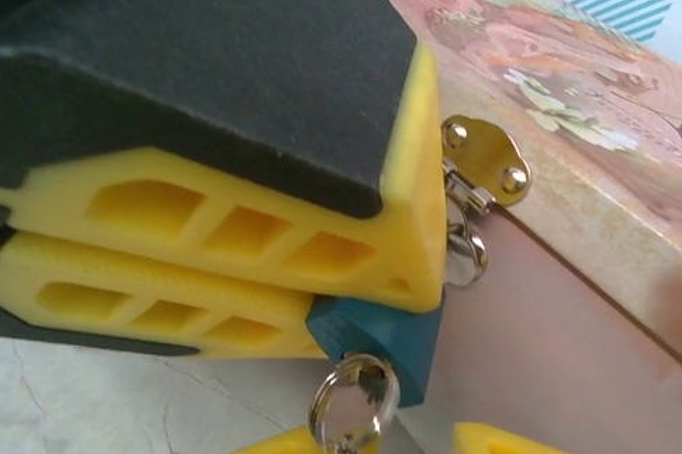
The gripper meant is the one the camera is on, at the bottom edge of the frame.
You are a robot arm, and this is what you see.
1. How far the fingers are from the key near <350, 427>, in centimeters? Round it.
2
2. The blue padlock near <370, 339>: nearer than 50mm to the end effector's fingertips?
yep
